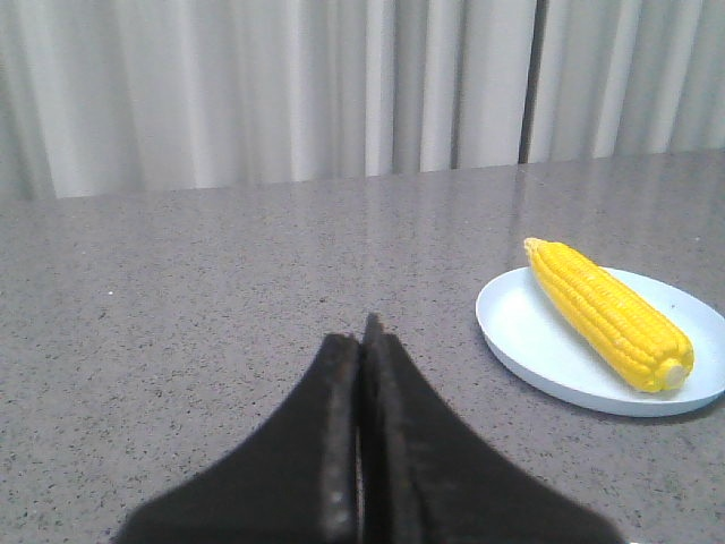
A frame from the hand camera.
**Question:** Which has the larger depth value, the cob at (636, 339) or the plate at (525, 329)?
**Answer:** The plate.

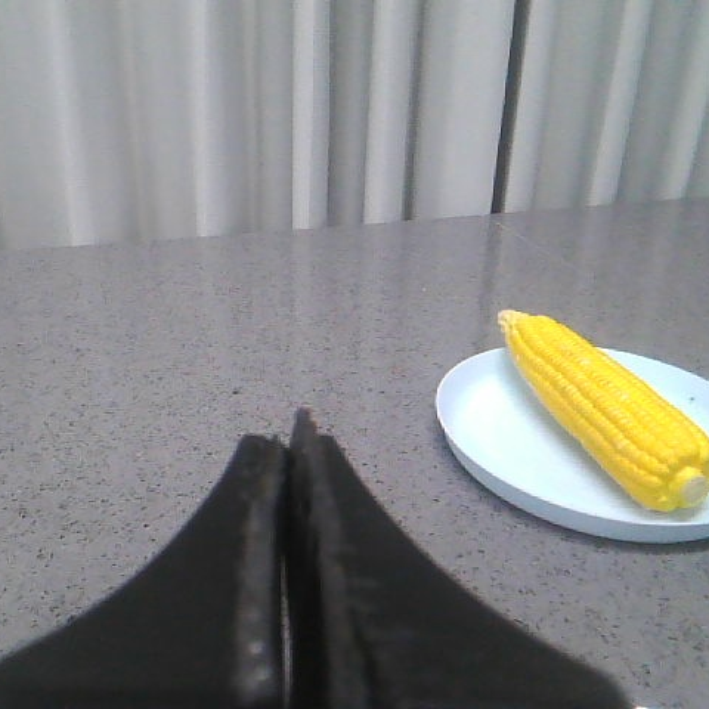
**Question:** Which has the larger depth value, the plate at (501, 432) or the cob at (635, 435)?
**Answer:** The plate.

